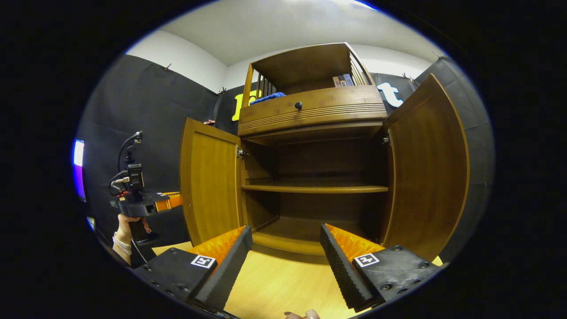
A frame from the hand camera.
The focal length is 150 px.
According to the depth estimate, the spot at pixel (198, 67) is 48.3 in from the camera.
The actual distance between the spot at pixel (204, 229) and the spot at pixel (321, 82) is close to 44.1 in.
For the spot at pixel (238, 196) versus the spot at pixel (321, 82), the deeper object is the spot at pixel (321, 82).
